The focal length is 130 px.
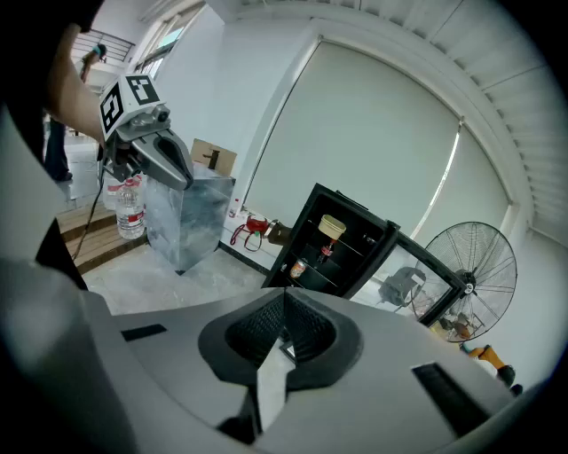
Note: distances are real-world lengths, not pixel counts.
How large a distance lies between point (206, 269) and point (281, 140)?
141.4cm

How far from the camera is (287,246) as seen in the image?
703mm

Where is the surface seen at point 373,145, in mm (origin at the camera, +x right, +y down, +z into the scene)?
(798, -708, 985)

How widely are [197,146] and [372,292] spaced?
5.819ft

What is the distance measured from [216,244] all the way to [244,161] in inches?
34.45

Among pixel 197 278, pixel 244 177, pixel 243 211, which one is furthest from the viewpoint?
pixel 243 211

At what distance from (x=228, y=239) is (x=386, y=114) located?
1.998 metres

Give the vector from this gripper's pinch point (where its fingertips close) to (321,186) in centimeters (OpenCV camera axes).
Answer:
(17.1, -22.0, 47.0)

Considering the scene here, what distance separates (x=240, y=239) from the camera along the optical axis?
50.93 inches

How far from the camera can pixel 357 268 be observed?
1.788 ft

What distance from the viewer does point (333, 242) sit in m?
0.719

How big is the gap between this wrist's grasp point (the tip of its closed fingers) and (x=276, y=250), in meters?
1.170

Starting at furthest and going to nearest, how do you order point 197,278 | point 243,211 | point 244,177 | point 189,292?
1. point 243,211
2. point 244,177
3. point 197,278
4. point 189,292

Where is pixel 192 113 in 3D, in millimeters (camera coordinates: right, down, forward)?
(-1016, -1209, 1046)

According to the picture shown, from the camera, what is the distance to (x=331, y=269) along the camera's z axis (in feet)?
2.707

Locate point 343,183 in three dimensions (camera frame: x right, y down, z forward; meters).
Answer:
(0.543, -0.369, 1.151)

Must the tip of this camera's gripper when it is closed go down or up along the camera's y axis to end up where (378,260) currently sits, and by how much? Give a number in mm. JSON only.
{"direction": "down", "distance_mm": 83}

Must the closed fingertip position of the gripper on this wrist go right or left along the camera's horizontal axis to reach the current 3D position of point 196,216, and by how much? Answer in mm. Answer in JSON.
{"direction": "left", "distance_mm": 626}

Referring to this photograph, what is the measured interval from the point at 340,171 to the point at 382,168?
411 millimetres

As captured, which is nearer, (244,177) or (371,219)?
(371,219)

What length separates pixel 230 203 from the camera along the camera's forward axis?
4.027 feet

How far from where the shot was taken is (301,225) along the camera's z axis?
64.9cm

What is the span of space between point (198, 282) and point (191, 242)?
0.350m

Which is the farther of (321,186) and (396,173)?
(396,173)

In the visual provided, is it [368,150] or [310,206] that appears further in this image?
[368,150]

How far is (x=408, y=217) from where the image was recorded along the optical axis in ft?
3.520

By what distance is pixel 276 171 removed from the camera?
1.271 meters
